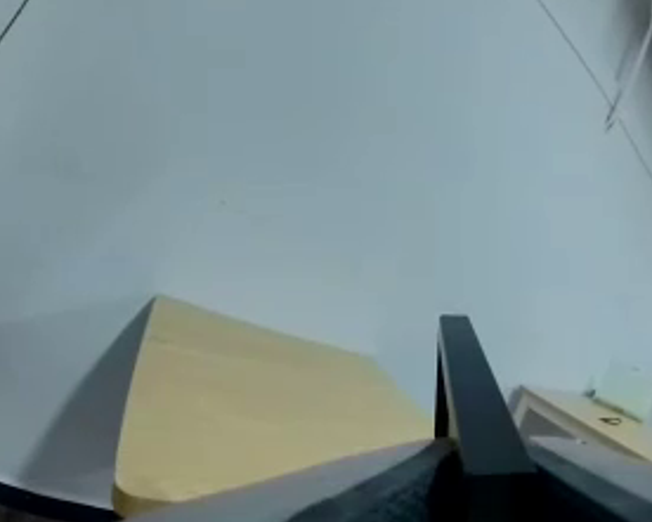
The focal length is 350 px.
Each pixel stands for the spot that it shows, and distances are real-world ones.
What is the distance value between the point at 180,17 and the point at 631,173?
1981 mm

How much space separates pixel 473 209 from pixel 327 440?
0.84 m

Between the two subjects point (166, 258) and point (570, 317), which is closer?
point (166, 258)

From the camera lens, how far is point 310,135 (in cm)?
88.5

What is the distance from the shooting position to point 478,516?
0.265 ft

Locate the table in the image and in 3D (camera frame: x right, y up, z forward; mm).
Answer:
(235, 405), at (-145, -212, 549)

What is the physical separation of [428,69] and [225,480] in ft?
3.40

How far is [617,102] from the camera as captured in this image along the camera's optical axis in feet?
3.86

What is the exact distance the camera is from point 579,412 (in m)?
1.16

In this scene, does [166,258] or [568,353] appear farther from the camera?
[568,353]

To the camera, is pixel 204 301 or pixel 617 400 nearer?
pixel 204 301

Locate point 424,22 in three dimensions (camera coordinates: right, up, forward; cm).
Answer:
(22.9, 68.9, 89.0)

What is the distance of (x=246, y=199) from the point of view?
87.6 centimetres

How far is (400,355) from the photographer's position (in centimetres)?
109.9

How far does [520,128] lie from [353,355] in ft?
3.10

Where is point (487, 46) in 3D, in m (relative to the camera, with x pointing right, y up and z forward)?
(0.466, 0.708, 0.959)

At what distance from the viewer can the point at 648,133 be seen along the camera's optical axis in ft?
4.37

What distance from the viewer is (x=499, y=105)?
1.02 m
